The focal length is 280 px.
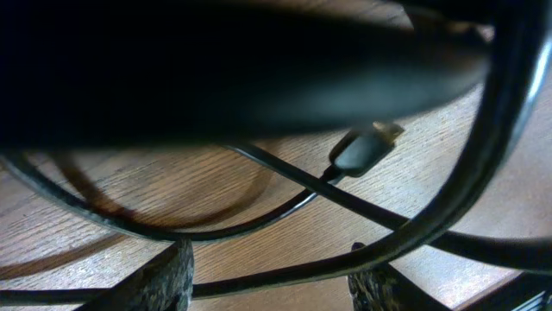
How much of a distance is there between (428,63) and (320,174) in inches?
2.81

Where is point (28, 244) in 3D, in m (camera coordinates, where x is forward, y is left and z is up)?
(0.111, 0.099, -0.035)

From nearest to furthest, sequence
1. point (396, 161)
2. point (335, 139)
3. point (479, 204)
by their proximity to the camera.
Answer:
point (335, 139), point (396, 161), point (479, 204)

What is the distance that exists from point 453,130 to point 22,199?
0.683 feet

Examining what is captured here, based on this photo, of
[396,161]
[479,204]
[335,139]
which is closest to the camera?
[335,139]

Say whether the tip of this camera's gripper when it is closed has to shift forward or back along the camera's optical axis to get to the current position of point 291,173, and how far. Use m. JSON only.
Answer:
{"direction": "forward", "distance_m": 0.032}

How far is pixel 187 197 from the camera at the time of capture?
12.5 centimetres

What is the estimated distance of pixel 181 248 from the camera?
0.270 feet

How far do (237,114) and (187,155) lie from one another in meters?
0.03

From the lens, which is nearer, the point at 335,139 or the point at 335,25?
the point at 335,25

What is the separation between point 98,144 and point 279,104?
0.07 metres

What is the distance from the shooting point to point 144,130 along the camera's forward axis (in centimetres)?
10.4

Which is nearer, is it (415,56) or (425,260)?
(415,56)

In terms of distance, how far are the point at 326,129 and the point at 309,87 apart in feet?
0.08

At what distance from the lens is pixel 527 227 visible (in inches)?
10.16

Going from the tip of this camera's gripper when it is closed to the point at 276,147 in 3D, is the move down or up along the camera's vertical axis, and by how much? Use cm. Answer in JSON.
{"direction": "up", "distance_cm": 3.8}

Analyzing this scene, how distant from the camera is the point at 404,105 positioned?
0.14 m

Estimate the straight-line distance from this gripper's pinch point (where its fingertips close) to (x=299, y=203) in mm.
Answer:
51

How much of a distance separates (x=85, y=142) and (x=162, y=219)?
46 mm

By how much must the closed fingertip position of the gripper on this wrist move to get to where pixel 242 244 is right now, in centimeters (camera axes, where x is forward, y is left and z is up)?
(5.4, 1.7, -1.3)

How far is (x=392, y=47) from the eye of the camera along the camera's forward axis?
0.384 feet

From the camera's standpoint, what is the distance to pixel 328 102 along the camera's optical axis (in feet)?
0.40

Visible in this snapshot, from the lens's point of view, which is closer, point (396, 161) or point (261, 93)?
point (261, 93)

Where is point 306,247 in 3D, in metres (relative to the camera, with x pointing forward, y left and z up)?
(0.168, -0.018, -0.055)

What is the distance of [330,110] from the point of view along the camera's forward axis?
0.406 feet

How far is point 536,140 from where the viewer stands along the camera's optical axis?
0.639 feet

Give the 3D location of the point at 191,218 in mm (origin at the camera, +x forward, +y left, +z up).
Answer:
(131, 40, -29)
